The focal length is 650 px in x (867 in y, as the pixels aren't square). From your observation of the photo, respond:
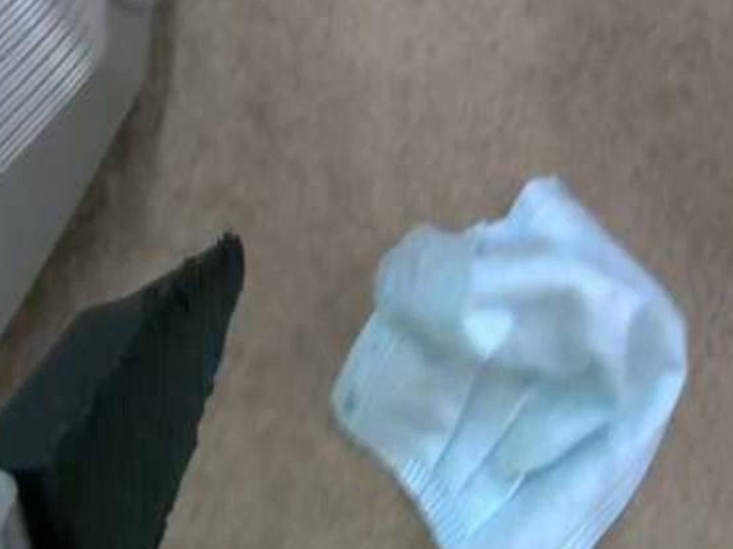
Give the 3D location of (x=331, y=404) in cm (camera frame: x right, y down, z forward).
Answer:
(-1.1, 3.5, 23.3)

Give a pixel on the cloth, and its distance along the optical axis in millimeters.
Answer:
(514, 385), 204 millimeters

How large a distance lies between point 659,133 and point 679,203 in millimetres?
26

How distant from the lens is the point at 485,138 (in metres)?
0.263

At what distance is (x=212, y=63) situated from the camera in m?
0.302

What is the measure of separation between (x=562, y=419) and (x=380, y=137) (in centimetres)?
11.9

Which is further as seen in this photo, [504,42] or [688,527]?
[504,42]

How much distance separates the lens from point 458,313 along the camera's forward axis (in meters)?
0.187

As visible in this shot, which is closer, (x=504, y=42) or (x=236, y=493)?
(x=236, y=493)

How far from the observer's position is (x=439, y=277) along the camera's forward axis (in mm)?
195

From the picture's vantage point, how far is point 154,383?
0.315 ft

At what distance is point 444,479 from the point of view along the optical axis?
21.1cm

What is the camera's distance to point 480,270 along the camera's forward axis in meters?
0.186

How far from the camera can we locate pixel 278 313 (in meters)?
0.251

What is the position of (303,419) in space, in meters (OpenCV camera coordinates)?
(-0.021, 0.039, 0.234)

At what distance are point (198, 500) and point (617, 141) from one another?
0.189m

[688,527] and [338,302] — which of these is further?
[338,302]
